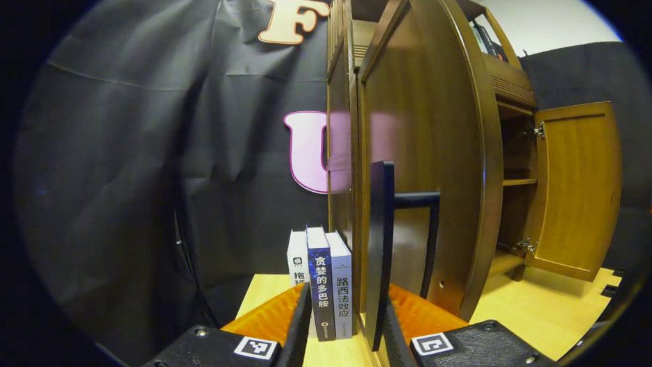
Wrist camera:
Query: Which is farther from the spot the photo was taken from, point (234, 294) or point (469, 119)?
Result: point (234, 294)
Query: Report the depth value at point (262, 153). I need it in cm.
Result: 66
Query: Tell me how far into the scene point (264, 42) sits, measured from the camera. I need it in cm.
Result: 61
Query: From where this photo was taken, how far away is point (179, 69) in cm?
Result: 38
Query: Which one is less deep in the scene, point (253, 58) or point (174, 297)?
Result: point (174, 297)
